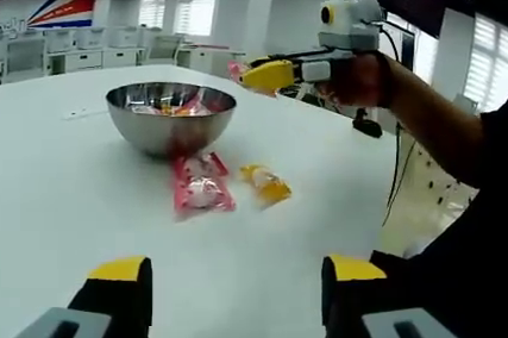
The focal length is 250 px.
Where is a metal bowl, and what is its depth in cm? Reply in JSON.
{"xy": [162, 136], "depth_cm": 30.1}
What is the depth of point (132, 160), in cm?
35.2
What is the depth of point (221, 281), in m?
0.19
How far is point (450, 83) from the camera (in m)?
3.11
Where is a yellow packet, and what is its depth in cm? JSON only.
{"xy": [273, 189], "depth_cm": 31.4}
